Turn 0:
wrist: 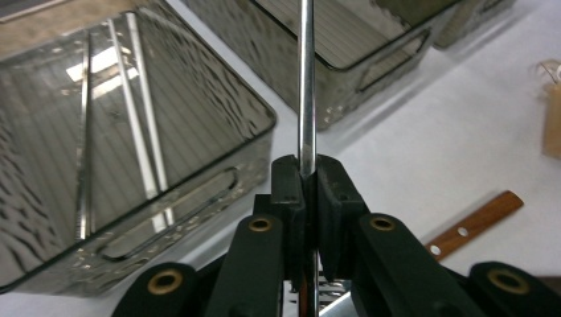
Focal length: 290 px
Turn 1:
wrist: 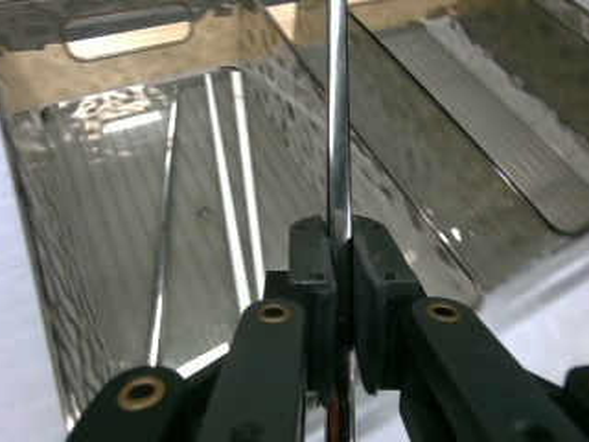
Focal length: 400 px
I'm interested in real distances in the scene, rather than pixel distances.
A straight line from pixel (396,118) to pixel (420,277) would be 11 centimetres long.
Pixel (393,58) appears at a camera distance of 24 centimetres.
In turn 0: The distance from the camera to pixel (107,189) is 22 centimetres.
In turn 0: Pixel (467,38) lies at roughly 32 centimetres from the camera.
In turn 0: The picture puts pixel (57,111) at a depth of 25 centimetres.
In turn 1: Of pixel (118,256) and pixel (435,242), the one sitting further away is pixel (118,256).
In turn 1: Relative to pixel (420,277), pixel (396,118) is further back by 6 centimetres.
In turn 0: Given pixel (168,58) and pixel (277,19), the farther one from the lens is pixel (168,58).
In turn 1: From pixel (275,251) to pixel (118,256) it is 9 centimetres.
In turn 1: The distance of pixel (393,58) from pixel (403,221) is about 11 centimetres.
